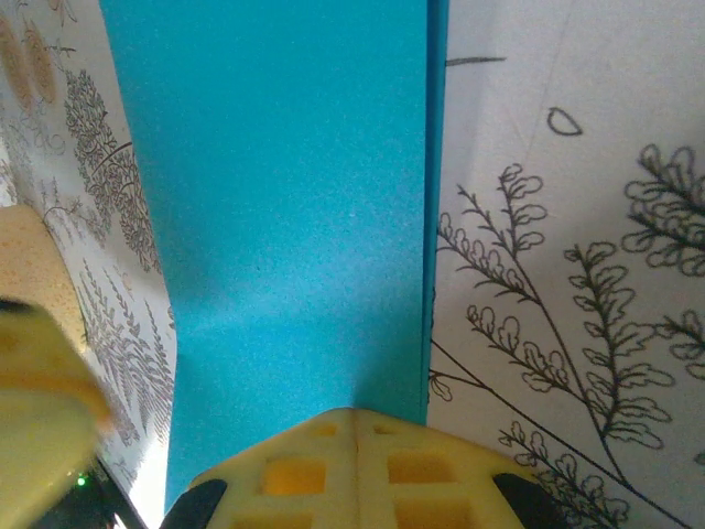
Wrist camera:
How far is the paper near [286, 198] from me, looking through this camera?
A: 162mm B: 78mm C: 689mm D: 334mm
B
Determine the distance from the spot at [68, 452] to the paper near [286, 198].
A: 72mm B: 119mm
A
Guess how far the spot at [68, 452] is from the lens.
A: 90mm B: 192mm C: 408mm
A
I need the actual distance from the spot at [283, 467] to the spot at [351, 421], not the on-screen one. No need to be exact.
16mm
